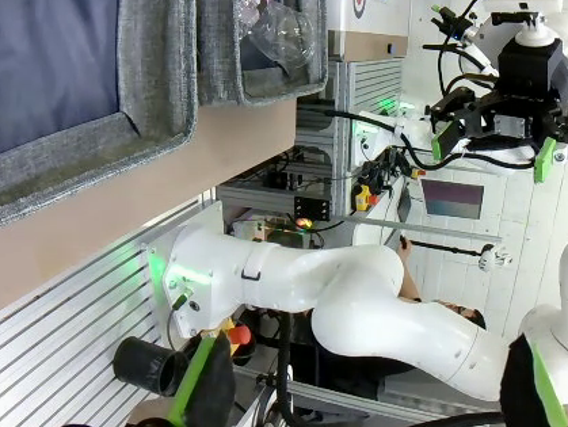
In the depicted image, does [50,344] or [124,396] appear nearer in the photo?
[50,344]

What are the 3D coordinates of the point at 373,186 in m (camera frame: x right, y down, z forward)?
(0.374, -0.115, 2.047)

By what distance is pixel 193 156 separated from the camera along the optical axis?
25.56 inches

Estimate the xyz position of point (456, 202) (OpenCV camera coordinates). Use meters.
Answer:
(0.969, -0.065, 2.670)

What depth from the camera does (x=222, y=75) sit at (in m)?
0.577

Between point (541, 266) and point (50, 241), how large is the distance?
3464mm

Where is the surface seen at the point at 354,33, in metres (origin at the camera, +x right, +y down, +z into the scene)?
(0.247, -0.664, 1.718)

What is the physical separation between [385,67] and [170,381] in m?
1.863

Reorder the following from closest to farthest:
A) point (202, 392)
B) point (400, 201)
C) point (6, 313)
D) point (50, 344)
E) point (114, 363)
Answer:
point (202, 392), point (6, 313), point (50, 344), point (114, 363), point (400, 201)

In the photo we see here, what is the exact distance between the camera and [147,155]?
1.469 ft

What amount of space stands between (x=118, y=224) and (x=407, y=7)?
231.1cm

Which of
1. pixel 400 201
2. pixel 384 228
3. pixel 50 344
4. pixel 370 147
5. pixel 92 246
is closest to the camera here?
pixel 92 246

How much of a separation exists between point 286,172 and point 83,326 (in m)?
1.866

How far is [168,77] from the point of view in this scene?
0.497 m

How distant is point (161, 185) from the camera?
0.598 meters

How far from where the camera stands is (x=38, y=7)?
36.9cm

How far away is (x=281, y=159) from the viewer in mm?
2490

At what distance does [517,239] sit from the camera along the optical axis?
322.2 centimetres

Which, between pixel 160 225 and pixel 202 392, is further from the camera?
pixel 160 225

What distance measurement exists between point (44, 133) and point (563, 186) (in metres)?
3.307

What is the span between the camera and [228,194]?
84.06 inches

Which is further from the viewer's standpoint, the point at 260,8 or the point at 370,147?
the point at 370,147

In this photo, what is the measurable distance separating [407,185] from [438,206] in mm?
263
